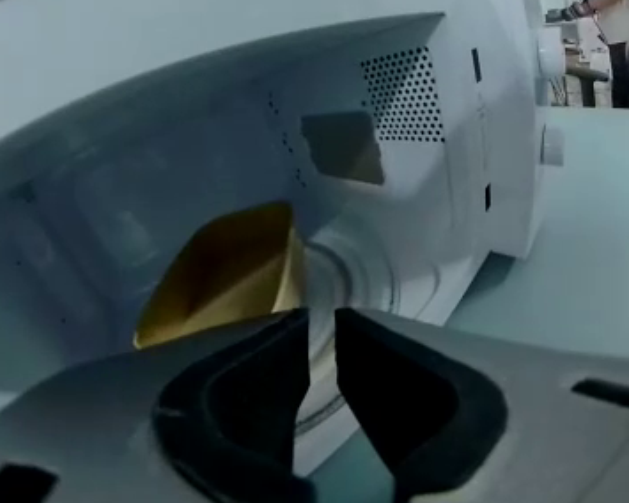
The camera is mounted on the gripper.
The camera is separated from the container at x=222, y=278 by 10.8 inches.
Between the container at x=222, y=278 and the point at x=85, y=309, the distance is 5.8 inches.
Measured from the camera, the point at x=231, y=142 is 11.6 inches away.
The camera is separated from the point at x=461, y=337 by 3.1 inches.
